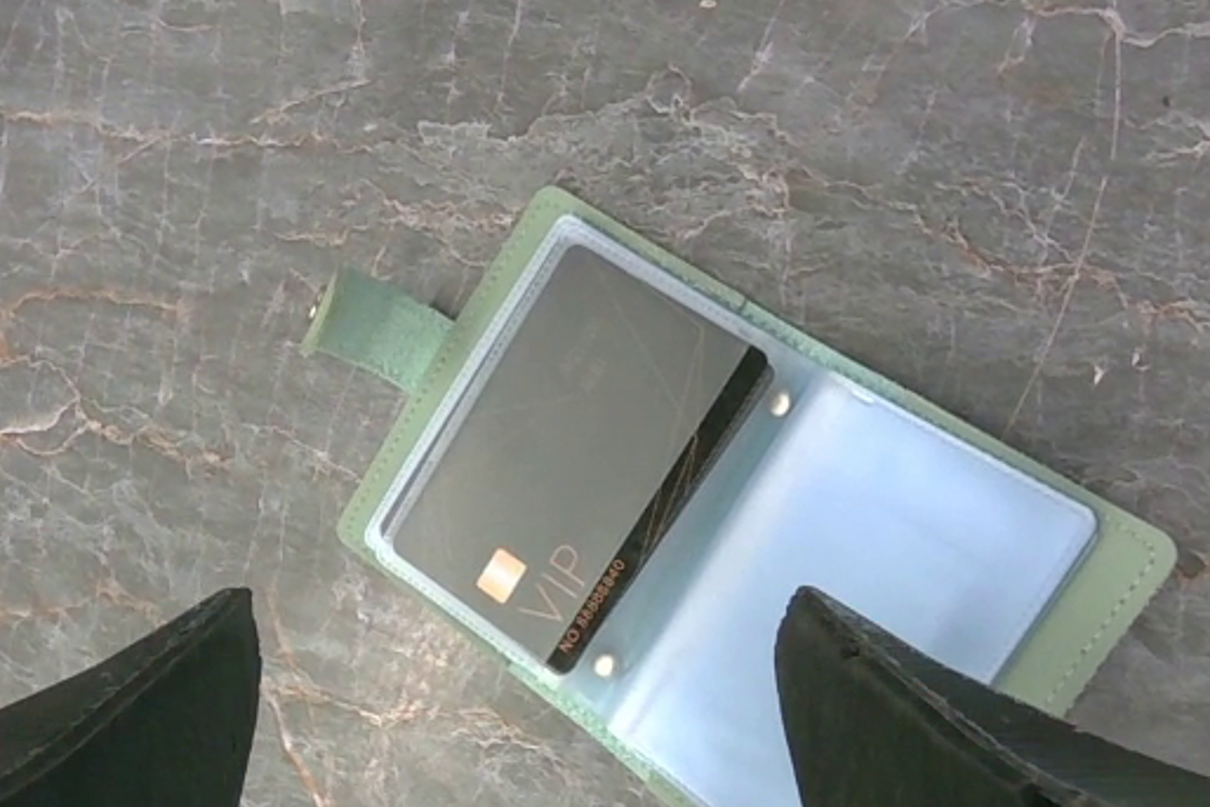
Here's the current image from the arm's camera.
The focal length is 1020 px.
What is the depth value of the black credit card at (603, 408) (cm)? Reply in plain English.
In this image, the depth of the black credit card at (603, 408) is roughly 23.1 cm.
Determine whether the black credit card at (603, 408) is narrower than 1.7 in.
no
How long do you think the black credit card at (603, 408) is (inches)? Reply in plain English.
The estimate for the length of the black credit card at (603, 408) is 3.3 in.
